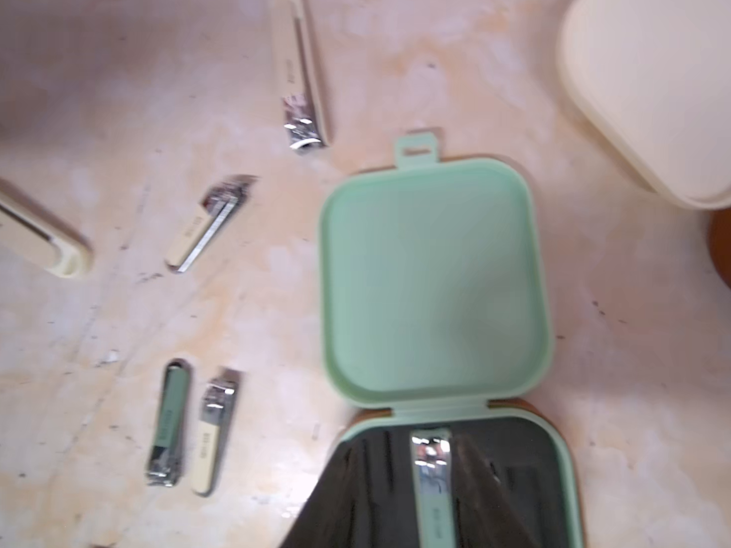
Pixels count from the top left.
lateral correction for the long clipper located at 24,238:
22.2 cm left
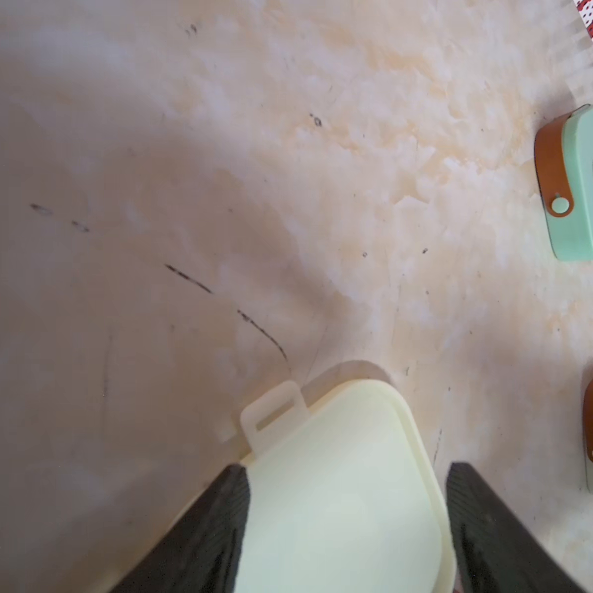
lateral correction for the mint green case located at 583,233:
17.8 cm right
